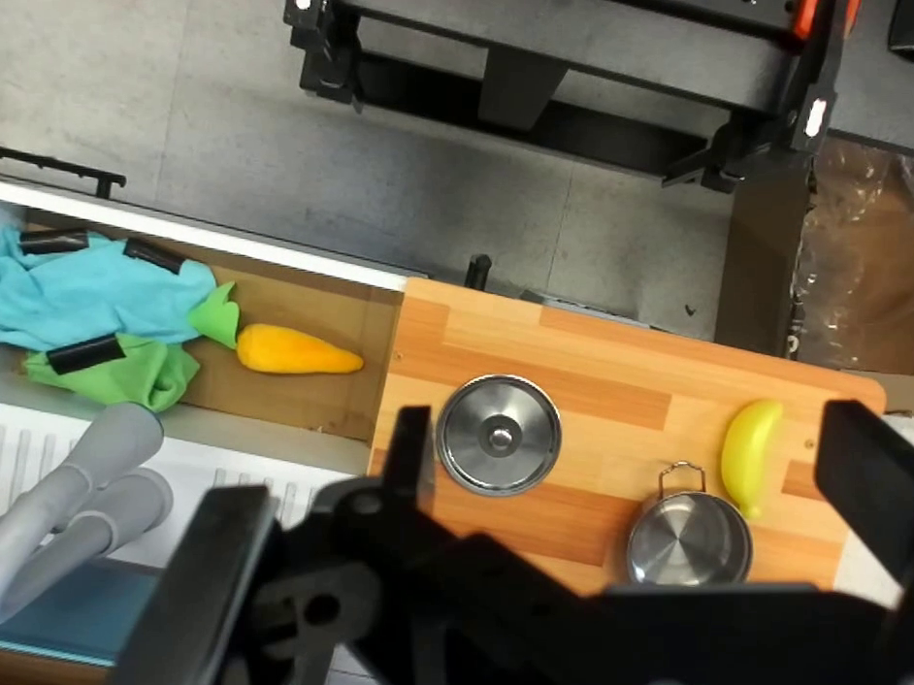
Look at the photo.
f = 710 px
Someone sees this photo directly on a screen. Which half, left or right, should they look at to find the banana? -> right
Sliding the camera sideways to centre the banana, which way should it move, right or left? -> right
